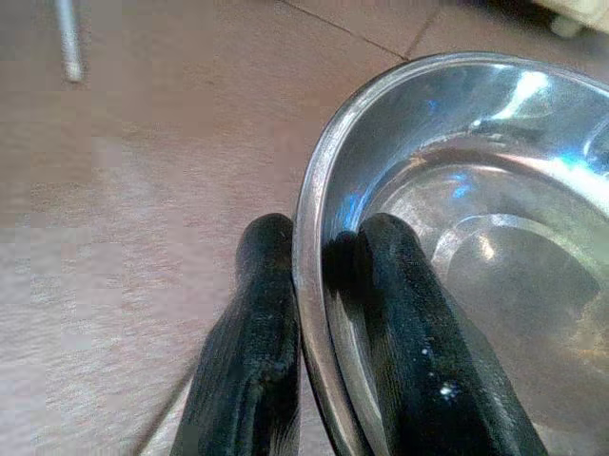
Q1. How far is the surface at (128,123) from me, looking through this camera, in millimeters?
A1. 140 mm

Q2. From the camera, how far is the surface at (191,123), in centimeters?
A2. 14.7 cm

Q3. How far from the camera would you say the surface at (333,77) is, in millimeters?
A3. 181 mm

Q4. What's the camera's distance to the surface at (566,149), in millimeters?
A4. 153 mm

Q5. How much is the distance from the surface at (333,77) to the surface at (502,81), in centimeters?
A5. 7.4 cm

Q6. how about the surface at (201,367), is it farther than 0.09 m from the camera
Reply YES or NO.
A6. NO

